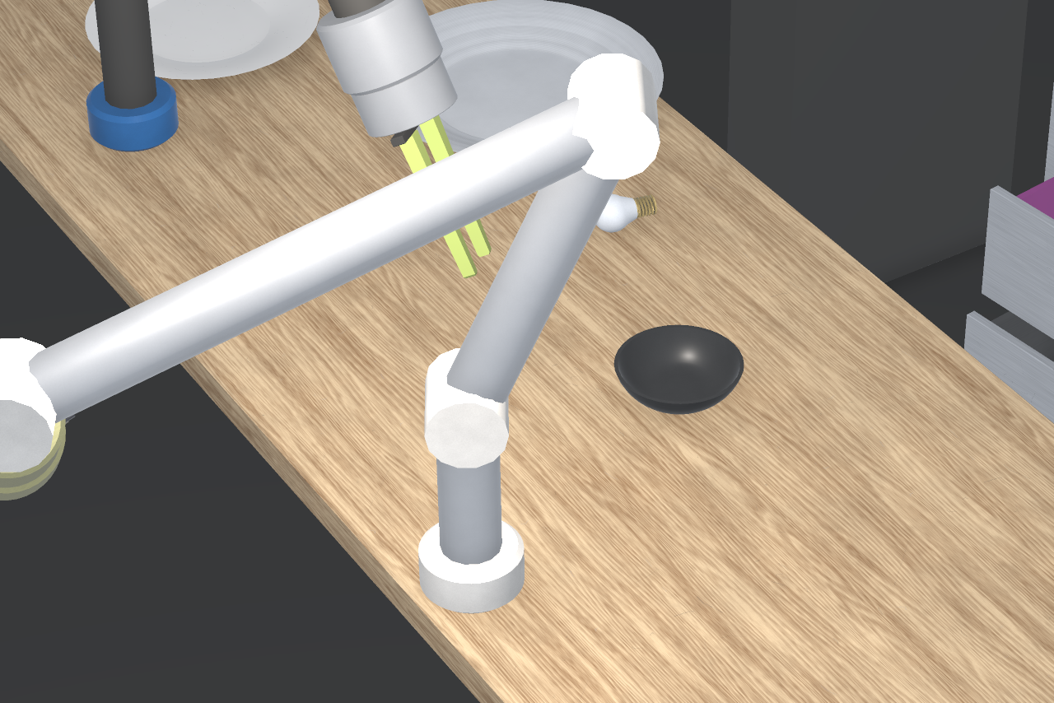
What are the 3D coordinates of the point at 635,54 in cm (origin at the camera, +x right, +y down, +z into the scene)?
(9.3, -25.5, 284.6)

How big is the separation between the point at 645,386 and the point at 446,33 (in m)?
0.514

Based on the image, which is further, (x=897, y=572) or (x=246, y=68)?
(x=246, y=68)

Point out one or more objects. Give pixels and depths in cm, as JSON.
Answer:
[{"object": "bowl", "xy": [678, 368], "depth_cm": 251.6}]

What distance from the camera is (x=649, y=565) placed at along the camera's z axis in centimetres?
234.3

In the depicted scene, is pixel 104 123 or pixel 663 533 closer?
pixel 663 533

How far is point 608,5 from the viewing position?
4.706 metres

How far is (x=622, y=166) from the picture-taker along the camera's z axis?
2083 millimetres

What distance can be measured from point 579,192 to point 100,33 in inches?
29.40

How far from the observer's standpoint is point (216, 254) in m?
2.651

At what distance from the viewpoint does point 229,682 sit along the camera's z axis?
3599 mm

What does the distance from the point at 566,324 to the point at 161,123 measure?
0.421m

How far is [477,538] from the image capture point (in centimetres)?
227.9

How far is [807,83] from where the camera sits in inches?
153.41

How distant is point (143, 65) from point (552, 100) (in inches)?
13.67

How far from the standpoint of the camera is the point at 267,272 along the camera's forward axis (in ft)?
6.631

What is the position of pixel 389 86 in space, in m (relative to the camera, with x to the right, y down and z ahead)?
(-0.094, -0.180, 2.253)

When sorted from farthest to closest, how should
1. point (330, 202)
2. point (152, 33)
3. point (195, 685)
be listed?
point (195, 685) > point (152, 33) > point (330, 202)
